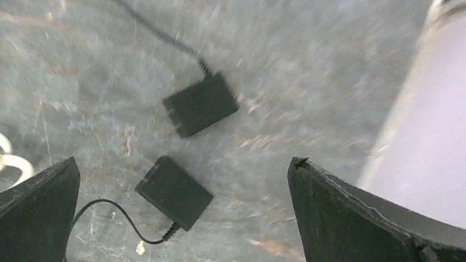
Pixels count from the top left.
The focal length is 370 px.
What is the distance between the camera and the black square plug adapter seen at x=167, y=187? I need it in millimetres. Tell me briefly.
Close to 276 mm.

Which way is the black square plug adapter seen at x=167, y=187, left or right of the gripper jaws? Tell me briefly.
left

